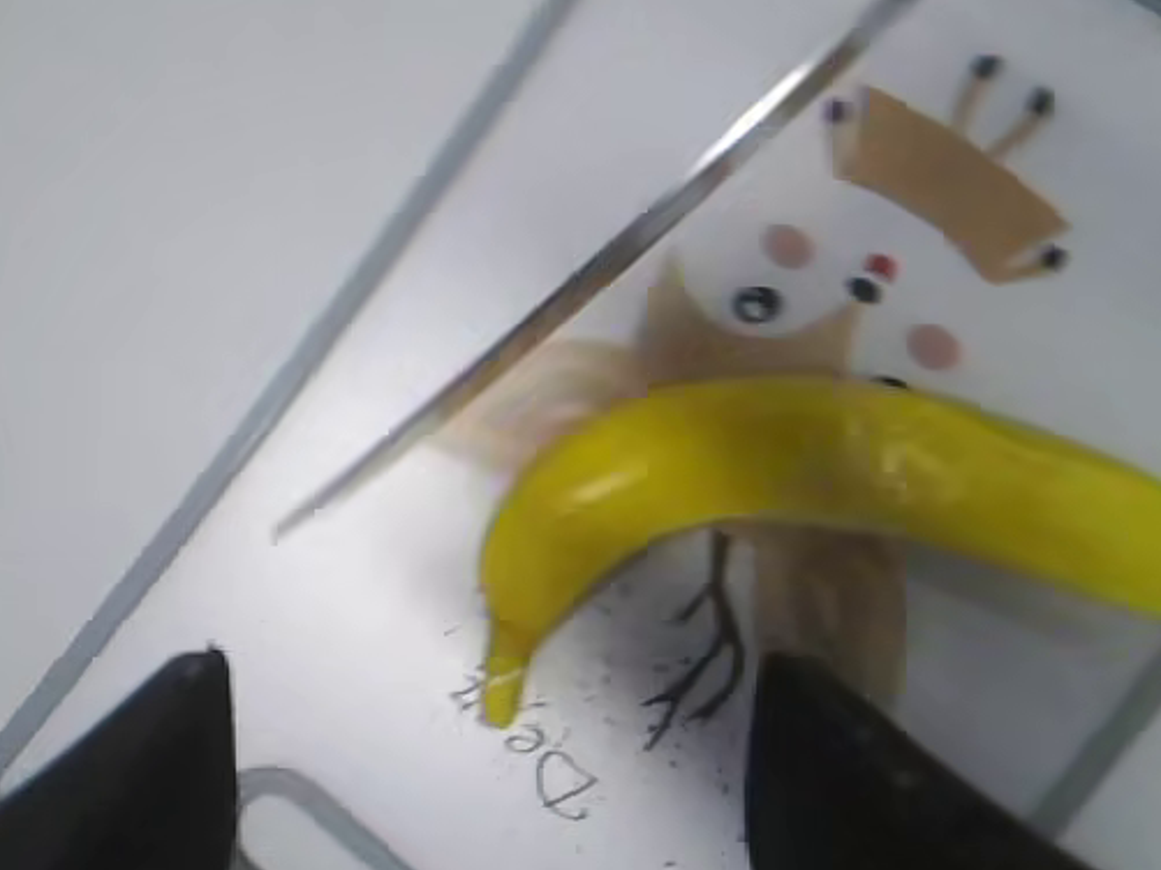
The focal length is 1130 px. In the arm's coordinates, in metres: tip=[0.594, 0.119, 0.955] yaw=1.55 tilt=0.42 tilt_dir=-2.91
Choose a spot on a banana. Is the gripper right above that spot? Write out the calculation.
Banana: pixel (840, 454)
Going straight down, the gripper lands at: (542, 593)
Offset right in the image: about 0.065 m
Offset up in the image: about 0.033 m
Image right, in the arm's axes = (cos(yaw), sin(yaw)) = (cos(1.55), sin(1.55)) = (0.021, 1.000)
Image up, in the arm's axes = (-sin(yaw), cos(yaw)) = (-1.000, 0.021)
Move = offset right * image right + offset up * image up = 0.065 * (0.021, 1.000) + 0.033 * (-1.000, 0.021) = (-0.032, 0.066) m
Target = tip + move = (0.594, 0.119) + (-0.032, 0.066) = (0.562, 0.185) m
Length of the move = sqrt((-0.032)^2 + 0.066^2) = 0.073 m
Lined up (within 0.02 m)? 0.073 >= 0.02, so no
